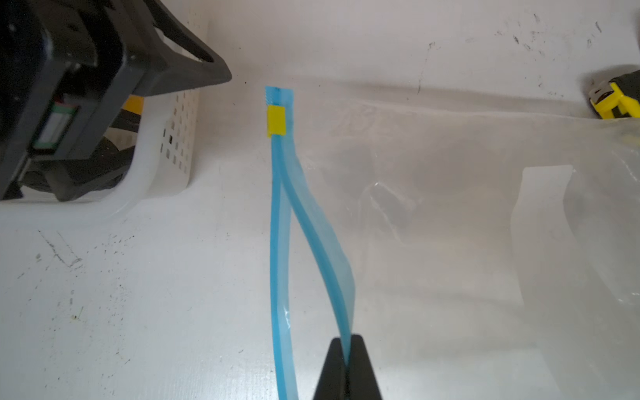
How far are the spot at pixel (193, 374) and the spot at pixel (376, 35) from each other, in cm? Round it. 35 centimeters
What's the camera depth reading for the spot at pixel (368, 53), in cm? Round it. 28 centimeters
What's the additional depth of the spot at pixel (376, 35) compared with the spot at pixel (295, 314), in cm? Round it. 4 centimeters
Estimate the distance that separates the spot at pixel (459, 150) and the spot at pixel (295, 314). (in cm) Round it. 22 centimeters
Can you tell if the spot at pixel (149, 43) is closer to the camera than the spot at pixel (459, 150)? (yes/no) yes
